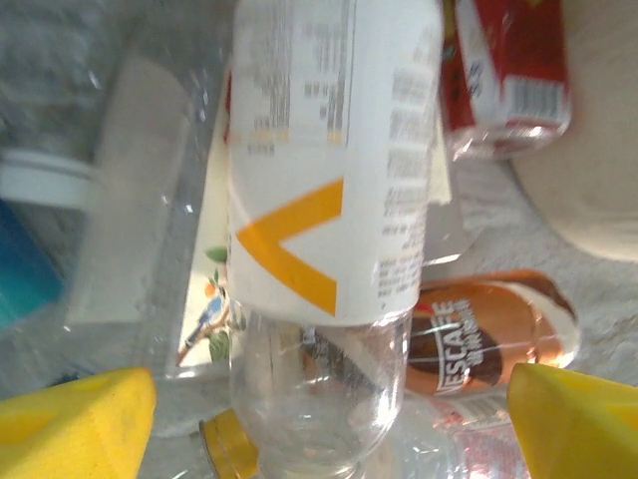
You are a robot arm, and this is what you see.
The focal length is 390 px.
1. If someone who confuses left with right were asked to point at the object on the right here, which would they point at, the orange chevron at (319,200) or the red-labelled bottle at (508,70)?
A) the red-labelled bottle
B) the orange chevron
B
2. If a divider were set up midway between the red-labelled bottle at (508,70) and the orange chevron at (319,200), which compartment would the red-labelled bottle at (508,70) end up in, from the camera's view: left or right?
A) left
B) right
B
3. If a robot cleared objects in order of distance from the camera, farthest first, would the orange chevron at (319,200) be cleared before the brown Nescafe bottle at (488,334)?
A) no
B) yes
A
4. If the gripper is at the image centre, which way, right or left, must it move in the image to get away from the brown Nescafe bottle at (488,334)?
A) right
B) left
B
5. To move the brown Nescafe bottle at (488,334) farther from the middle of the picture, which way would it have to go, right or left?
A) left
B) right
B
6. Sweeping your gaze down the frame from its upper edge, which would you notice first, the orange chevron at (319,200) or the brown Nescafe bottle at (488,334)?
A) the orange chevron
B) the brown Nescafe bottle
A
